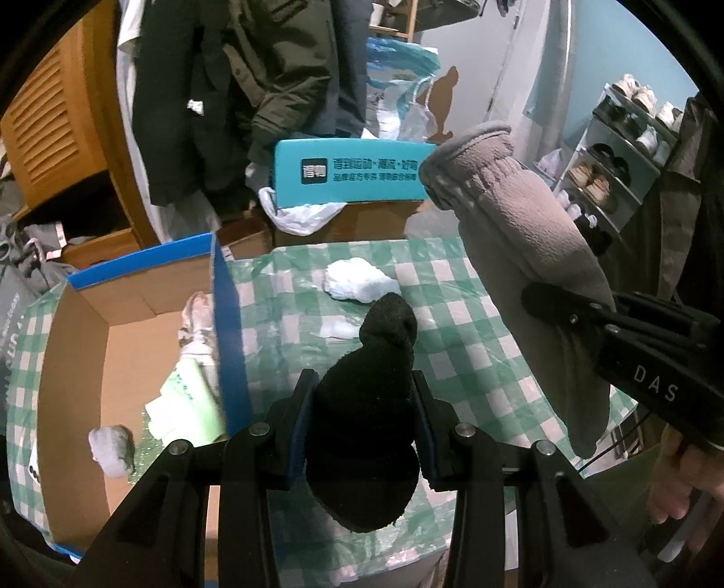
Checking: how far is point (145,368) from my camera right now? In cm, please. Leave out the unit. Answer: 26.2
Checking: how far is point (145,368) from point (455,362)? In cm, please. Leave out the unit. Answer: 39.4
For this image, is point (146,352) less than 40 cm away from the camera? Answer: Yes.
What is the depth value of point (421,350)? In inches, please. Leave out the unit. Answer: 13.2
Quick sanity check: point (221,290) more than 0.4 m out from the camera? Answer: No.
